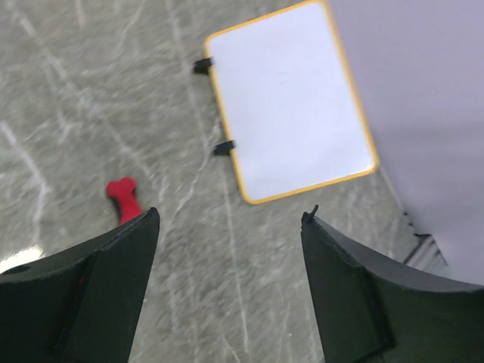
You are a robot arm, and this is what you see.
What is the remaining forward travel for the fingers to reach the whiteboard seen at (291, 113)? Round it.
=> 0.30 metres forward.
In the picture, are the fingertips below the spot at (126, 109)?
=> Yes.
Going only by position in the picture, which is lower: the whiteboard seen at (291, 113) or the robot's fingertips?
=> The robot's fingertips.
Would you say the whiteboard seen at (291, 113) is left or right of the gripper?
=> right
